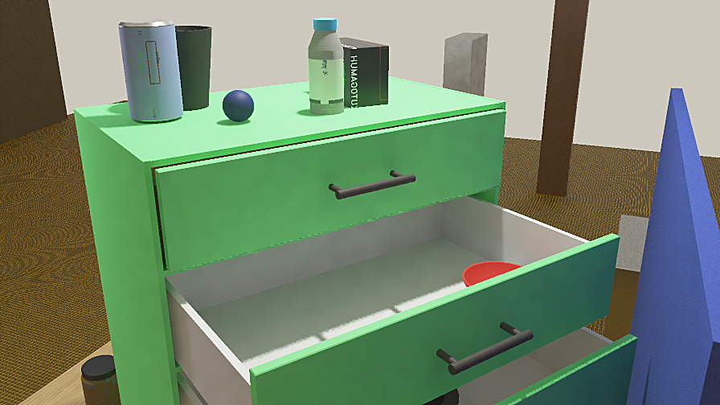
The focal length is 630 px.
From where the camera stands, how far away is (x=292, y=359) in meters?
0.544

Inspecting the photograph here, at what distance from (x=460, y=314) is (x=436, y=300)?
0.034m

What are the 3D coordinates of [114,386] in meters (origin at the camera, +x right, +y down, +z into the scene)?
(-0.454, 0.339, 1.171)

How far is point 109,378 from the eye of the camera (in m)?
1.164

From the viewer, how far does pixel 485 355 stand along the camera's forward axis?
64.1 cm

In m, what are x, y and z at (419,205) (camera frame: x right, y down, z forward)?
(0.080, 0.004, 0.858)

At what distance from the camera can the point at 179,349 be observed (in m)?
0.716

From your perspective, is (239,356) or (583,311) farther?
(583,311)

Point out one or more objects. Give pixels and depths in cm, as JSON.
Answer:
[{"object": "bottle", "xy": [325, 69], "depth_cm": 81.5}, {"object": "jar", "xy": [100, 381], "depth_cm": 115.6}, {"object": "ball", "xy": [238, 105], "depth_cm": 77.7}, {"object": "can", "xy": [151, 70], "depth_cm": 76.7}]

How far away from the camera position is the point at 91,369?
3.816 feet

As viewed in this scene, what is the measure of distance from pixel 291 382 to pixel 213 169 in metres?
0.246

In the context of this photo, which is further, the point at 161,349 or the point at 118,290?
the point at 118,290

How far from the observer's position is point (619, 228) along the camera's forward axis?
2.649 meters

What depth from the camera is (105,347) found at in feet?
4.711

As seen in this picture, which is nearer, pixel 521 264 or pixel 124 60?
pixel 124 60

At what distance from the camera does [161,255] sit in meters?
0.696

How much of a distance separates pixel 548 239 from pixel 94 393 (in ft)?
2.792

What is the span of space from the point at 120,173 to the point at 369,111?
32.8 centimetres
